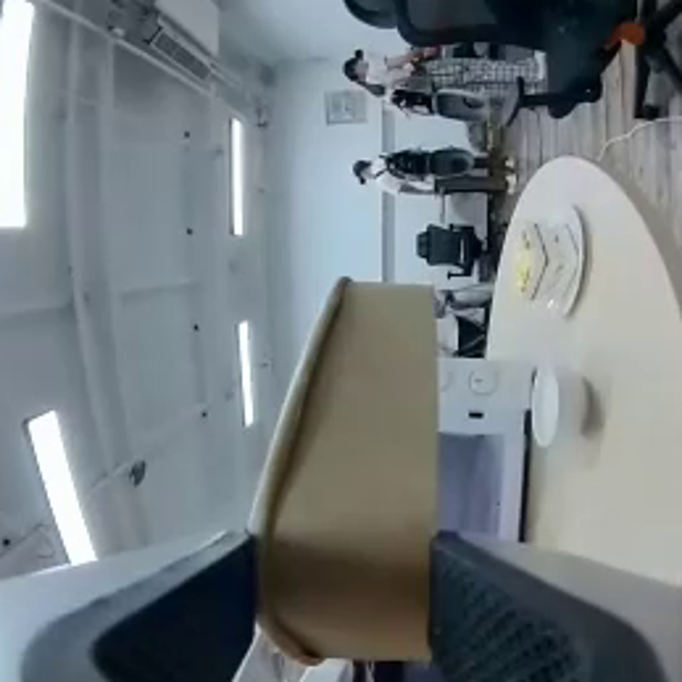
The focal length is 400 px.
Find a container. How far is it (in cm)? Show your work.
Position in the image: (354, 475)
Opposite edges: (264, 470), (435, 476)
Size in pixels = √((435 − 264)² + (476 − 470)²) = 171 px
True size ≈ 4.5 cm
Distance from the camera = focal length × true size / size in pixels = 400 × 4.5 / 171 = 10.5 cm
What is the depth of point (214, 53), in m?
3.219
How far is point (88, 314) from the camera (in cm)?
269.4
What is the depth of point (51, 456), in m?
1.735
